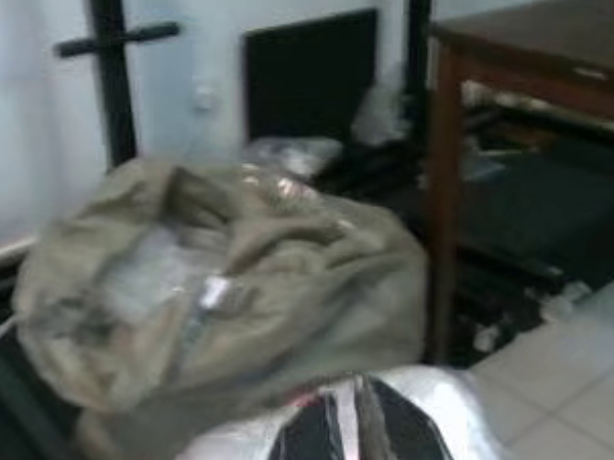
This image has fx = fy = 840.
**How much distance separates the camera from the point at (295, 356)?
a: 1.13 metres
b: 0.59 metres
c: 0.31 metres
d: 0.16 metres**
a

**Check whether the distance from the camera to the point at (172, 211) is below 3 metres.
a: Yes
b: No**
a

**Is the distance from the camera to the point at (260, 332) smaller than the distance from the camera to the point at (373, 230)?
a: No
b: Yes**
b

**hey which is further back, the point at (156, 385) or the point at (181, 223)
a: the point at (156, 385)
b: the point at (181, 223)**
b

